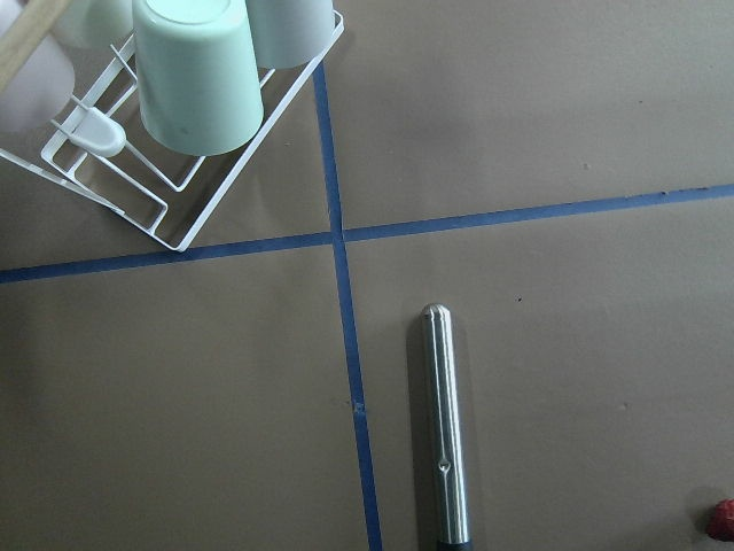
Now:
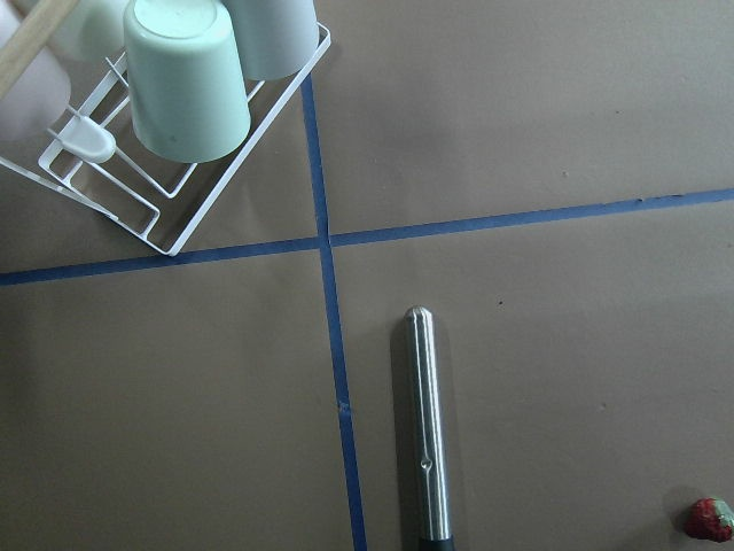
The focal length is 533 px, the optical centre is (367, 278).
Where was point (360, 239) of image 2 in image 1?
[375, 234]
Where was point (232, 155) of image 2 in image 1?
[242, 147]
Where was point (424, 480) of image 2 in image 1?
[442, 482]
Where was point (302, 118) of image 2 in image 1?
[314, 108]
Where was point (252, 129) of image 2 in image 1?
[264, 120]
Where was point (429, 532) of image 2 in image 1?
[447, 534]
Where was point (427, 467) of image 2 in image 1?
[445, 469]
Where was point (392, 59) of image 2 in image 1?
[408, 46]
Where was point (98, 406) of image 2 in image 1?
[105, 407]
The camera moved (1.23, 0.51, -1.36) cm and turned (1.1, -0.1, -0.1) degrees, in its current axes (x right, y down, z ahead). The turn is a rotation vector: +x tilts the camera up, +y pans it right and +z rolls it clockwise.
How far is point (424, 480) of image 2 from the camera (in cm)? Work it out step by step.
Match in image 1: (442, 482)
Lens distortion: small
Without the rotation = (442, 482) rotated by (-1.1, 0.1, 0.1) degrees = (443, 494)
Parallax in x = 443 - 424 = 19 px
Pixels from centre = 443 - 367 = 76 px
Depth = (focal length * move right - pixels from centre * move ahead) / parallax = (533 * 1.23 - 76 * (-1.36)) / 19 = (655.59 - (-103.36)) / 19 = 758.95 / 19 = 39.9 cm
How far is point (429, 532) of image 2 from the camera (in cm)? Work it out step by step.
Match in image 1: (447, 534)
Lens distortion: small
Without the rotation = (447, 534) rotated by (-1.1, 0.1, 0.1) degrees = (448, 547)
Parallax in x = 448 - 429 = 19 px
Pixels from centre = 448 - 367 = 81 px
Depth = (focal length * move right - pixels from centre * move ahead) / parallax = (533 * 1.23 - 81 * (-1.36)) / 19 = (655.59 - (-110.16)) / 19 = 765.75 / 19 = 40.3 cm
